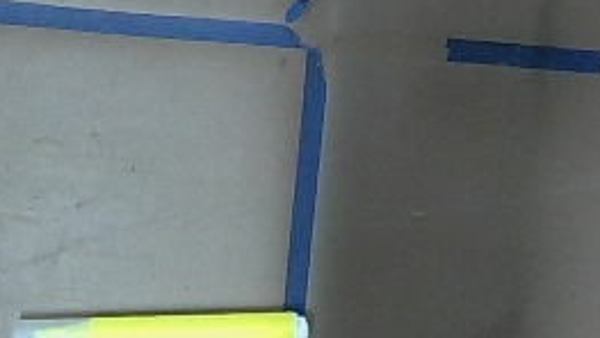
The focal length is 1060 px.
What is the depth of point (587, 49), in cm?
46.4
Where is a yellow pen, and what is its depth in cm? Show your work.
Location: (240, 327)
Edges: (12, 335), (306, 328)
Span in the image = sqrt((306 - 12)^2 + (335 - 328)^2) = 294 px
Real span ≈ 13.5 cm
Distance = focal length * real span / span in the image = 1060 * 13.5 / 294 = 48.7 cm
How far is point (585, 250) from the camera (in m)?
0.48
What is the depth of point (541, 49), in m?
0.46
